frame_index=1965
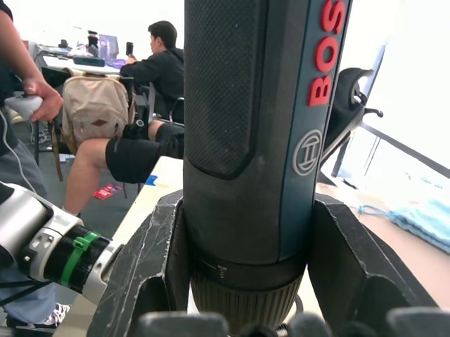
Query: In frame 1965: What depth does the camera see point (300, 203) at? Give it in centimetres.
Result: 6.8 centimeters
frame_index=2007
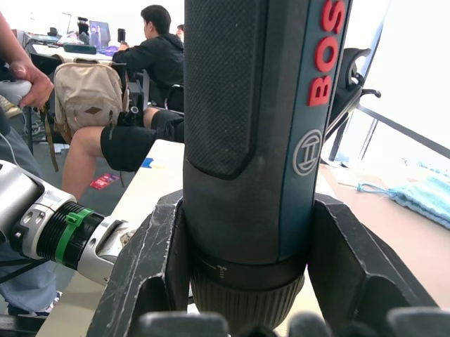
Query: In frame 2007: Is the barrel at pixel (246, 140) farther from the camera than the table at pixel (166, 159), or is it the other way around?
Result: the table
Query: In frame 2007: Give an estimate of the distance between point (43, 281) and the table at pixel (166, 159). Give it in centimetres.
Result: 63.3 centimeters
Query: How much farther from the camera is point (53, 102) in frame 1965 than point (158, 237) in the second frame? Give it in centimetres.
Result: 59.6 centimeters
